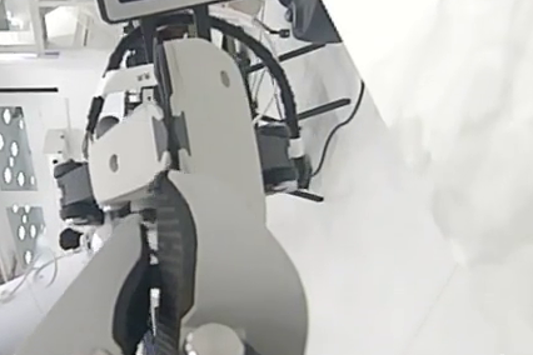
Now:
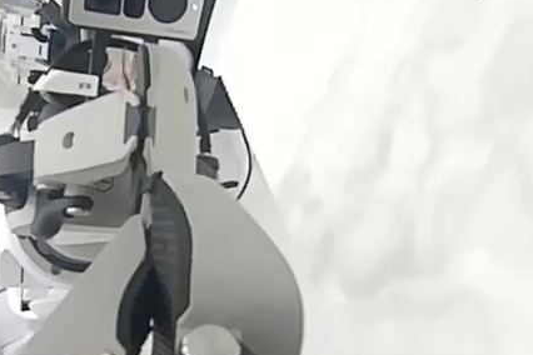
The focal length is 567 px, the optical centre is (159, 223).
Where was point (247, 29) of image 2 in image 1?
out of view
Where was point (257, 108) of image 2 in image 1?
[357, 28]
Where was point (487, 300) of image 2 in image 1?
out of view
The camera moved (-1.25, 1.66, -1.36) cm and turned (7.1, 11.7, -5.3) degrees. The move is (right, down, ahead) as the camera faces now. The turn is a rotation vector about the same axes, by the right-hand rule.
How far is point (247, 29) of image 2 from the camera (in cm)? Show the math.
In image 1: out of view, so can't triangulate
Depth by eye: about 54.7 cm
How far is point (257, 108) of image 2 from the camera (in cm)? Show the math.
In image 1: (357, 28)
Lens distortion: small
Corrected for the turn = (357, 28) rotated by (-7.1, -11.7, 5.3) degrees = (243, 124)
Shift in y = 124 - 108 = 16 px
Pixels from centre = 124 - 223 = -99 px
Depth = (focal length * move down - pixels from centre * move ahead) / shift = (567 * 1.66 - (-99) * (-1.36)) / 16 = (941.22 - 134.64) / 16 = 806.58 / 16 = 50.4 cm
